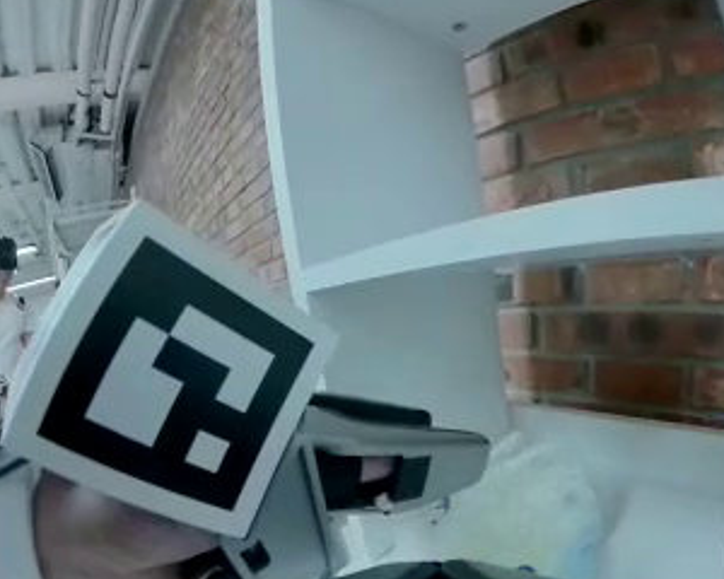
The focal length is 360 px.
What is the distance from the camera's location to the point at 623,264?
347mm

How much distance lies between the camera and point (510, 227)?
0.411 feet

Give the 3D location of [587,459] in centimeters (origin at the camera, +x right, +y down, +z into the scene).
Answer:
(24.0, 17.6, 30.8)

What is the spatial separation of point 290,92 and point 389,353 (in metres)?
0.207

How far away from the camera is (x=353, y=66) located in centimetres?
29.3

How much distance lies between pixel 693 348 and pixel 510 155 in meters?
0.325

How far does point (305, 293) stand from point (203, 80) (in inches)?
58.35

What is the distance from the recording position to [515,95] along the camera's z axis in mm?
432

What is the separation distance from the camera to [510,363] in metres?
0.478

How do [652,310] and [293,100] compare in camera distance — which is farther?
[652,310]

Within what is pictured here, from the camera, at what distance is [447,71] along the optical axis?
0.367 meters

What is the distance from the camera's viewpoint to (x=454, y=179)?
1.169 ft

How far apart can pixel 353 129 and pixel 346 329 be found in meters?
0.155

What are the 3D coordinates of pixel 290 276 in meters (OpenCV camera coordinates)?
(-0.051, -0.010, 0.268)

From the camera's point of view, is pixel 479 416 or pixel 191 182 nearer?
pixel 479 416

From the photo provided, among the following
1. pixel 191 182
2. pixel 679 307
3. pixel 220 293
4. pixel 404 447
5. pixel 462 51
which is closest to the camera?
pixel 220 293

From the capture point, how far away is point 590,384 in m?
0.383
